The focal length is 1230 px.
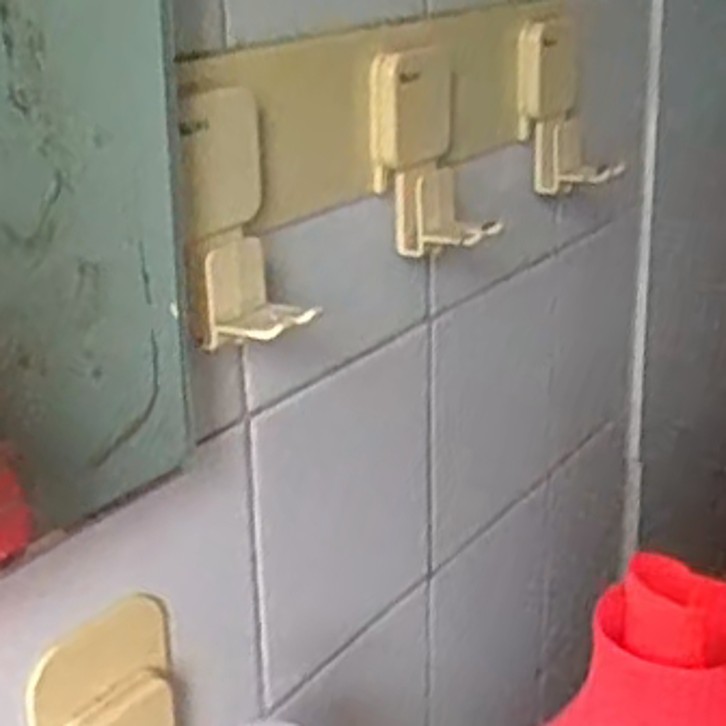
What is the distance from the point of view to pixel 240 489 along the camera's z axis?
545mm

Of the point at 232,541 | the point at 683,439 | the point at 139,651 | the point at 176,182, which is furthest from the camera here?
the point at 683,439

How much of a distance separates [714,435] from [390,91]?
2.367 ft

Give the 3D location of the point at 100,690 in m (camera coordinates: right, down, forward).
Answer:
(-0.101, 0.126, 0.475)

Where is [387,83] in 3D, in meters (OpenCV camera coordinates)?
(0.011, -0.126, 0.554)

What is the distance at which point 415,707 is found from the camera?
2.485ft

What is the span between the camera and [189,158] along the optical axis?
1.445ft

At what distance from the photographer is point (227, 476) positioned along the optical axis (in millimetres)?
537

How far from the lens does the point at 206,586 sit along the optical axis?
55.4 centimetres

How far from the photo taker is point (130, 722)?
0.48m

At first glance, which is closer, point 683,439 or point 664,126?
point 664,126

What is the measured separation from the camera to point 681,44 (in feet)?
2.21

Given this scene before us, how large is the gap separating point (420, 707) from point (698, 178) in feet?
1.33

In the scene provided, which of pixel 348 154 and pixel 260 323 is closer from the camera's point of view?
pixel 260 323

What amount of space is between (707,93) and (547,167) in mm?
114

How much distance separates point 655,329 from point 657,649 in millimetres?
711

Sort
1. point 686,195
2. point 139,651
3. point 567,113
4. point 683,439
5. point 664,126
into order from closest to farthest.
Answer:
1. point 139,651
2. point 567,113
3. point 664,126
4. point 686,195
5. point 683,439

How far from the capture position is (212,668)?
1.838ft

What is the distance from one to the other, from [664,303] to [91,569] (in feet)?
2.01

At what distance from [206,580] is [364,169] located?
199 mm

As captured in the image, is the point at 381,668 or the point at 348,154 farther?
the point at 381,668

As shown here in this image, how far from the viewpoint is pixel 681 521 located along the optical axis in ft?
4.08

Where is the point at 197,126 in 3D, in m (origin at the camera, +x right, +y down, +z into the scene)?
(-0.059, -0.085, 0.440)
